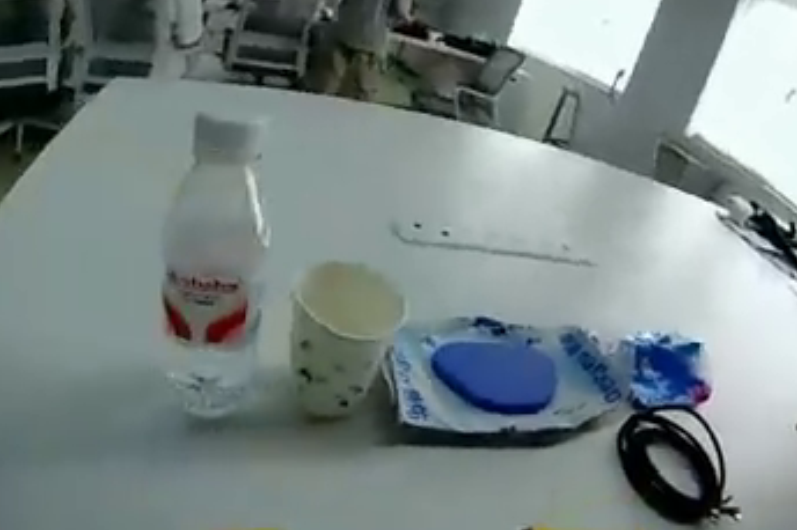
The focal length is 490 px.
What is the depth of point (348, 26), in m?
2.486
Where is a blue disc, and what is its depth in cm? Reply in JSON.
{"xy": [496, 380], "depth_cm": 36.3}
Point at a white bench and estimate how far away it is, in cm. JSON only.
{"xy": [70, 464], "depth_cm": 21.7}
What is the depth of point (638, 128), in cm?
173.0
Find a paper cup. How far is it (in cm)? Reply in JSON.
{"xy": [344, 336], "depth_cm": 25.0}
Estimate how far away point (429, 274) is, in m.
0.484
